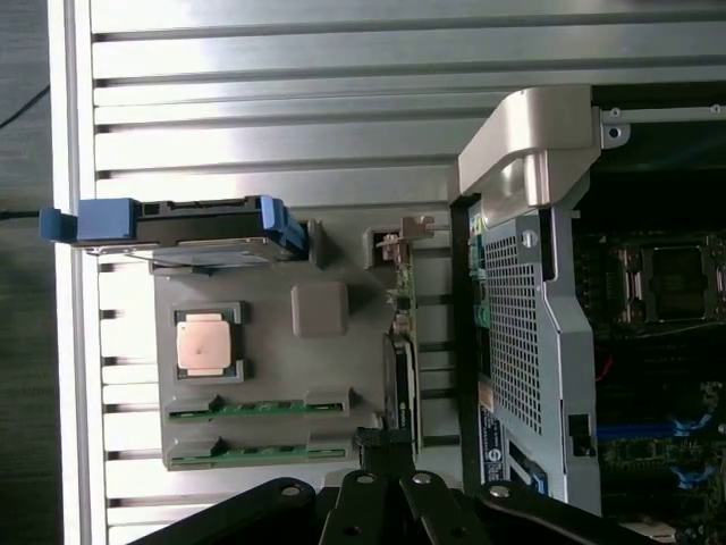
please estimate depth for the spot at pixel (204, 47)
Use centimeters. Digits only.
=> 38.6
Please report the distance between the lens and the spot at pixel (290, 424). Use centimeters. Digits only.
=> 36.9
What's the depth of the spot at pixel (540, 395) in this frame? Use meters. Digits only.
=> 0.236
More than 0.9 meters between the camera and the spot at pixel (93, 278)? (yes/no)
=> no
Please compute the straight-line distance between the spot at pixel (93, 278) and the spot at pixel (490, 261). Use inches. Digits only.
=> 12.9
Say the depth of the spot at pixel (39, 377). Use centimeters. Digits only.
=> 120.4
